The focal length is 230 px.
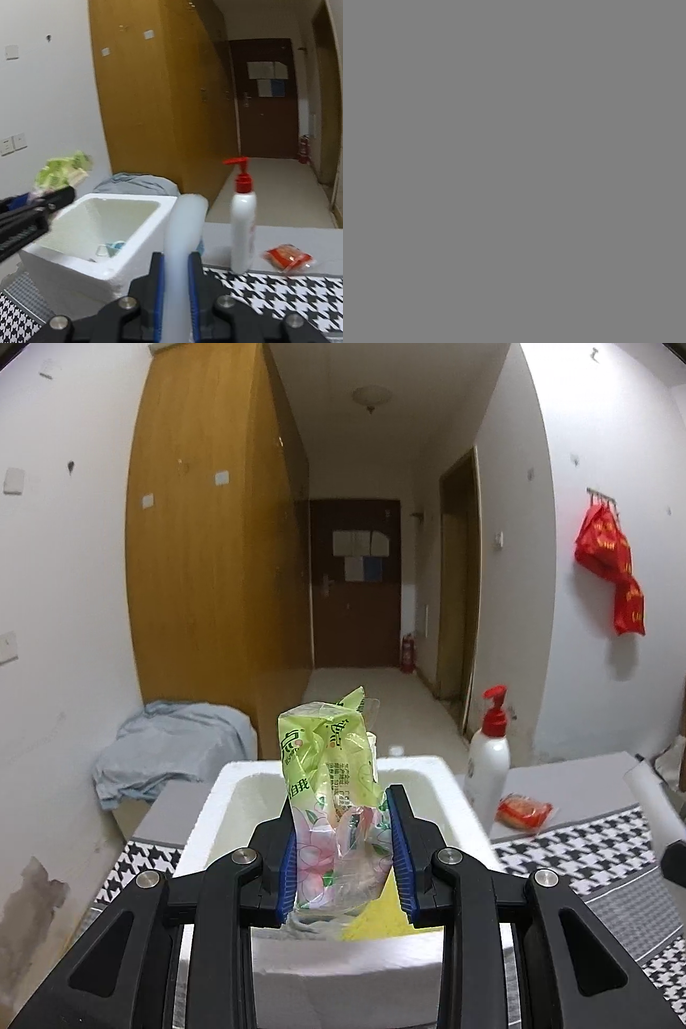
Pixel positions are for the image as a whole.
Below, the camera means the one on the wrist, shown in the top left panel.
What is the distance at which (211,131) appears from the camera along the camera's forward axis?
2.211 metres

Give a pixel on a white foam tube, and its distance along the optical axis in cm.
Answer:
(181, 274), 10.8 cm

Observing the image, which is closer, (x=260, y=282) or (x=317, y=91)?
(x=260, y=282)

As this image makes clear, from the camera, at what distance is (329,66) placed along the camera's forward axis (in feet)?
6.181

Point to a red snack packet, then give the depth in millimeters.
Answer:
(288, 256), 344 millimeters

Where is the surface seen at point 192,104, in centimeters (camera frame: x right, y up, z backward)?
(16.6, 53.3, -173.9)

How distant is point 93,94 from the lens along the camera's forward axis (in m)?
1.555

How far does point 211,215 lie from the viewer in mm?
2078

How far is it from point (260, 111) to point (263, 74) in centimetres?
63.7

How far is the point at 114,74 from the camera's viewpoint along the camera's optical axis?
1481 millimetres

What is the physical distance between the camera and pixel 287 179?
8.711 ft

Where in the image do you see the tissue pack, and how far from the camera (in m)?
(63, 169), 0.219 m

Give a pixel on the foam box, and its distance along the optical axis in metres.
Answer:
[101,267], 0.186 metres

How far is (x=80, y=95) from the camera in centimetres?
144.1

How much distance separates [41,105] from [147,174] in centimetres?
88.0

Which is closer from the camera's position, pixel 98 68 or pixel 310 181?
pixel 98 68

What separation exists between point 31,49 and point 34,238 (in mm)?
1404

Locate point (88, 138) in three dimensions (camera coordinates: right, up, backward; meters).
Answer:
(-0.589, 0.250, -1.531)

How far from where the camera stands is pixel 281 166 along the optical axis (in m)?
3.171

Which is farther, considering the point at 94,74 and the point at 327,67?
the point at 327,67

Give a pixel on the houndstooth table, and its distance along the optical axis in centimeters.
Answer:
[322, 303], 24.5 centimeters

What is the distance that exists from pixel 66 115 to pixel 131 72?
0.515 meters
